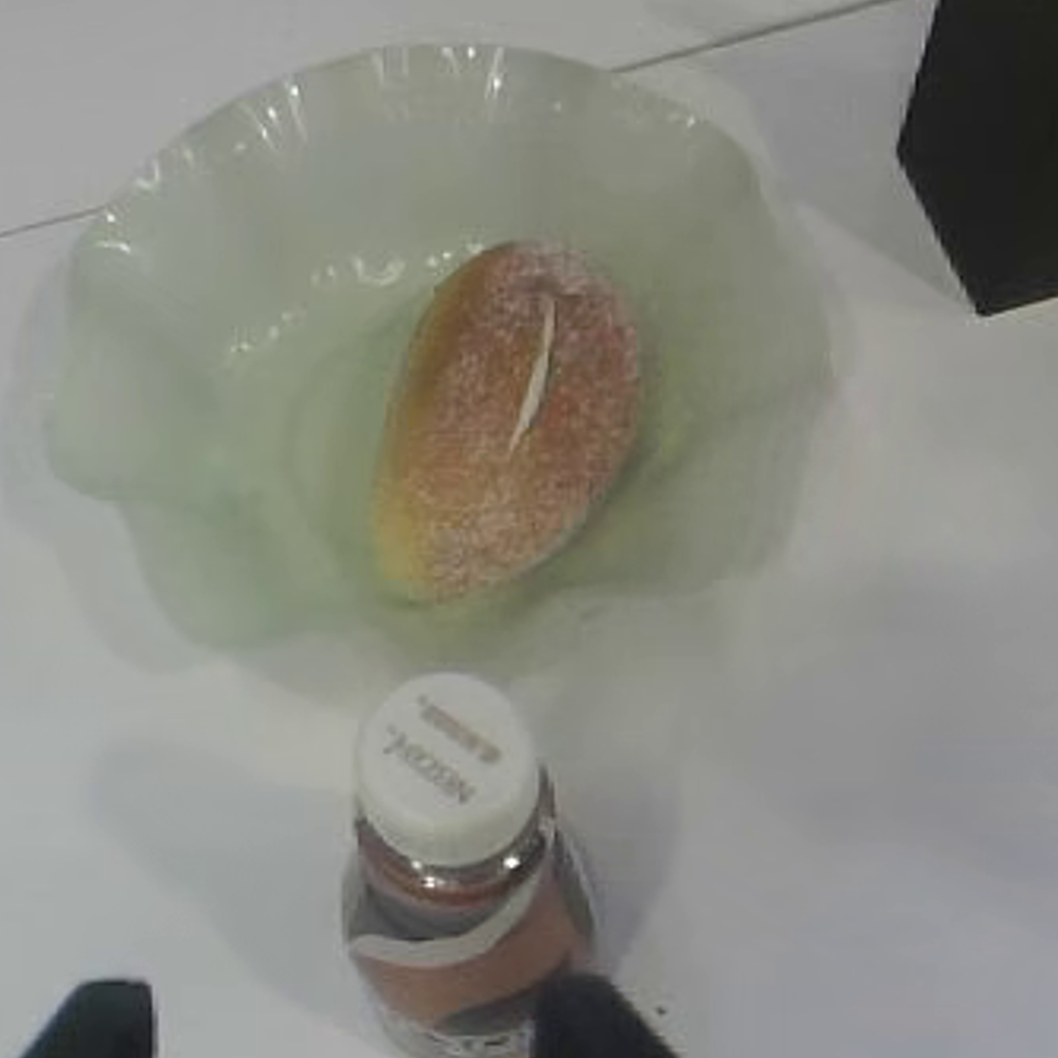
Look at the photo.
The bread or the plate at pixel 248,289: which is more compact in the real world? -> bread
With respect to the picture, does the bottle cap at pixel 445,755 head down or up to reach the plate at pixel 248,289? -> up
Can you confirm whether the bottle cap at pixel 445,755 is wider than 0.73 inches? -> Yes
In relation to the bread, is the plate at pixel 248,289 right or left in the image? -> left
